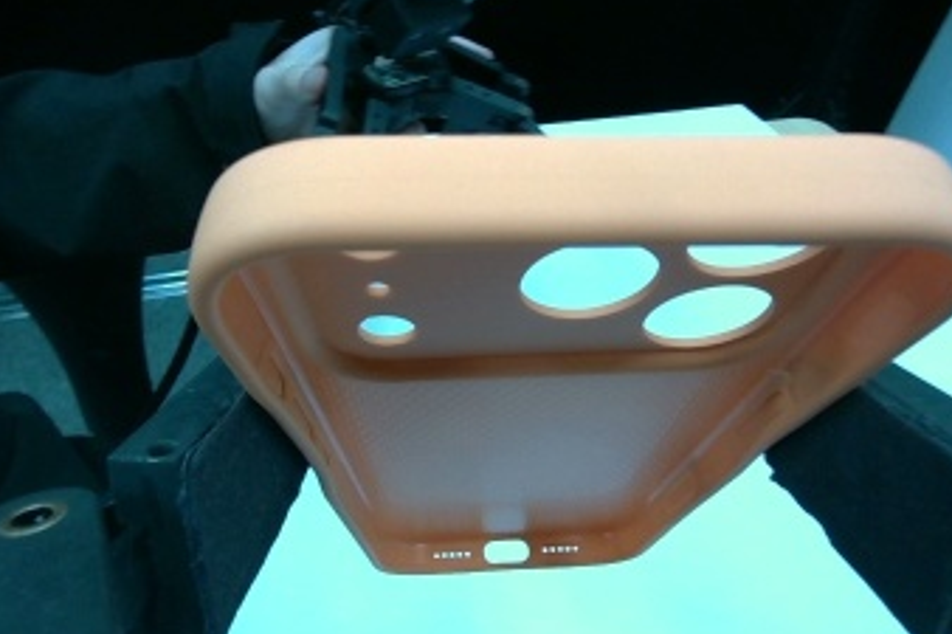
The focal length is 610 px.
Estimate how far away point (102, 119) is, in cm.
36.0
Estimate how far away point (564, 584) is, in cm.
27.6
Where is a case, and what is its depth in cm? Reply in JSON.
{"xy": [592, 356], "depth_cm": 8.0}
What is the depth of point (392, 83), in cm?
29.8
